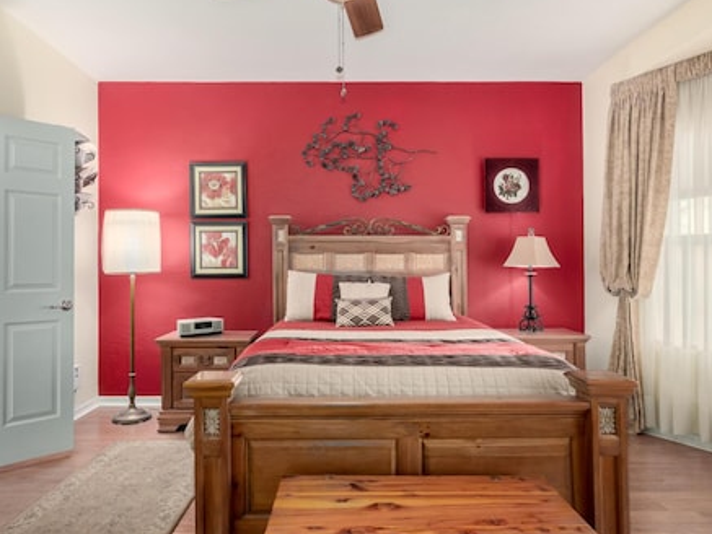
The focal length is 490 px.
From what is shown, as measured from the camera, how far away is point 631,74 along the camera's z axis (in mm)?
3664

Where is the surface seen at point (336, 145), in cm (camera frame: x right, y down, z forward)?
(-17, -104, 422)

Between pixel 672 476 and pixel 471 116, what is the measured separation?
9.87ft

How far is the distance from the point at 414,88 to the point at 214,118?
68.6 inches

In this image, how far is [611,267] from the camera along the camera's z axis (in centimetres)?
375

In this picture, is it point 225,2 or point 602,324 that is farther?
point 602,324

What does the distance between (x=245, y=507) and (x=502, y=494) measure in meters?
0.92

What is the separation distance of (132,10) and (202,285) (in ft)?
6.87

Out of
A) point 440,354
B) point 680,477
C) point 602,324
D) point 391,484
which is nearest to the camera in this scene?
point 391,484

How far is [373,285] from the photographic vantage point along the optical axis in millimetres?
3488

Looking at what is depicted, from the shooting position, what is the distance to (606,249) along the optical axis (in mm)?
3826

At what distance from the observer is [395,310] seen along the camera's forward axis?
139 inches

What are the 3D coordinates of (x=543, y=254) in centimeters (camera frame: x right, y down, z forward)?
(145, -9, 382)

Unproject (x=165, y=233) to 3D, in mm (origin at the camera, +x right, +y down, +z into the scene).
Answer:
(-1640, -285, 4212)

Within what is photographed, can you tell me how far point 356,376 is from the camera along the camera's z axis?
1971 millimetres

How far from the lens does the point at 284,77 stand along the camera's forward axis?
13.6 feet

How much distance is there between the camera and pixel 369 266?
157 inches

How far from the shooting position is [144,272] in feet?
12.5

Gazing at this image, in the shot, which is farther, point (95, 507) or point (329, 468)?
point (95, 507)

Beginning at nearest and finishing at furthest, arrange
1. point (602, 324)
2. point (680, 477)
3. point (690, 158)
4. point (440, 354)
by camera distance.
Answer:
point (440, 354), point (680, 477), point (690, 158), point (602, 324)

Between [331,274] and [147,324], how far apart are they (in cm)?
174

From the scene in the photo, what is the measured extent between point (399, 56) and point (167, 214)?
91.1 inches

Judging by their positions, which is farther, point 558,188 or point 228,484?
point 558,188
